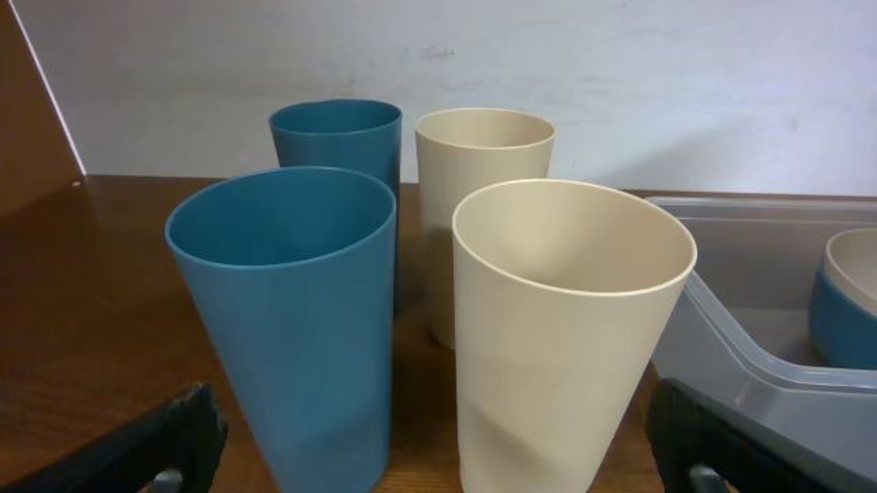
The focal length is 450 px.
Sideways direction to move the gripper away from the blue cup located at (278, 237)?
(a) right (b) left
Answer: a
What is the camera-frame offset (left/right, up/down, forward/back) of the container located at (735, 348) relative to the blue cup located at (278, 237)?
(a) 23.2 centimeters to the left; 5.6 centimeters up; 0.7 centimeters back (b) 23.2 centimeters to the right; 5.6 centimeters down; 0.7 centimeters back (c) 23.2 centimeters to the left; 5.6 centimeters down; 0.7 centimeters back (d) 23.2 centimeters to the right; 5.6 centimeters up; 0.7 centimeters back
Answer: b
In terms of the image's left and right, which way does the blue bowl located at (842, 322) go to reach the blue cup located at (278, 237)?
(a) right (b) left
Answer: b
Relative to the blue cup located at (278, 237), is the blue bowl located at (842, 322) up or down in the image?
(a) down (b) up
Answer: a
